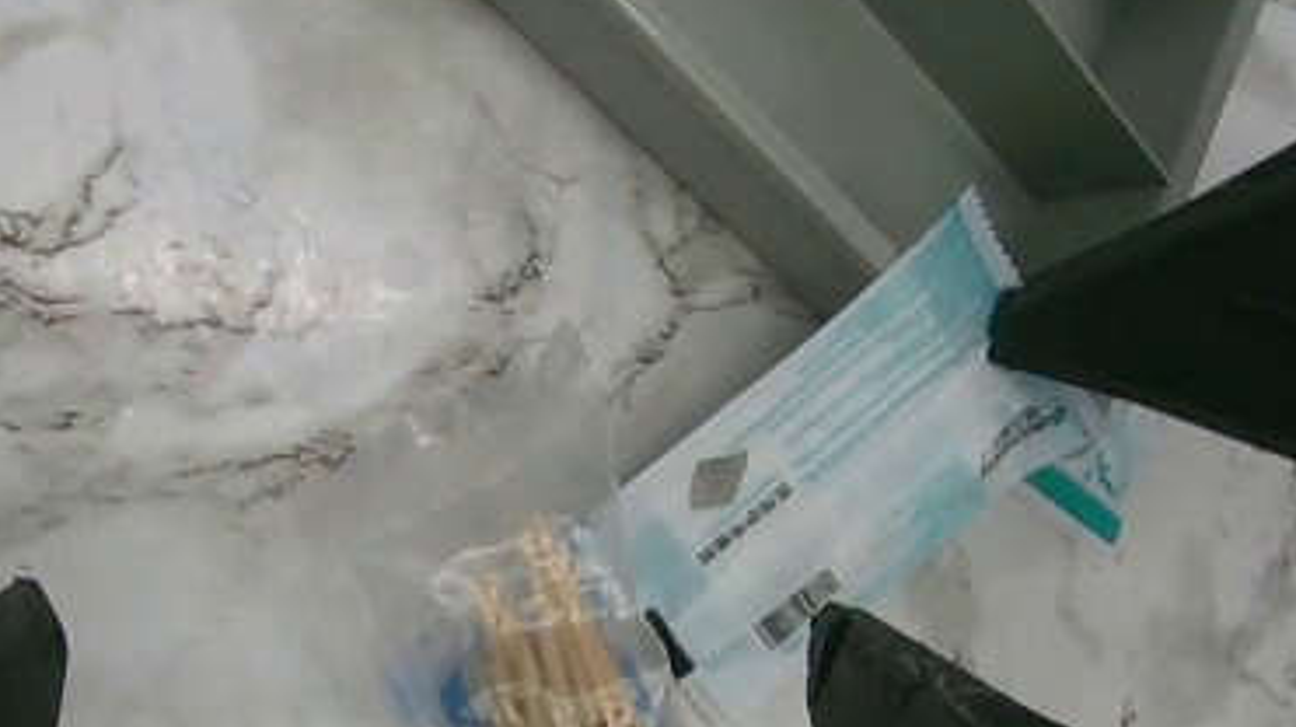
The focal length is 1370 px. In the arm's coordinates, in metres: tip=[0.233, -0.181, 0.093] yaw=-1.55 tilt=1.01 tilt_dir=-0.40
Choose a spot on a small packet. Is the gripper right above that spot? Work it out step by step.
Small packet: at (525, 655)
Where the gripper would land: (159, 594)
Gap right in the image ≈ 0.065 m
Gap up in the image ≈ -0.012 m
Image right, in the arm's axes = (cos(yaw), sin(yaw)) = (cos(-1.55), sin(-1.55)) = (0.021, -1.000)
Image up, in the arm's axes = (-sin(yaw), cos(yaw)) = (1.000, 0.021)
Move = gap right × image right + gap up × image up = 0.065 × (0.021, -1.000) + (-0.012) × (1.000, 0.021) = (-0.011, -0.065) m
New position = tip + move = (0.233, -0.181) + (-0.011, -0.065) = (0.222, -0.246) m
Length of the move = √((-0.011)² + (-0.065)²) = 0.066 m
Lined up (within 0.02 m)? 0.066 ≥ 0.02, so no
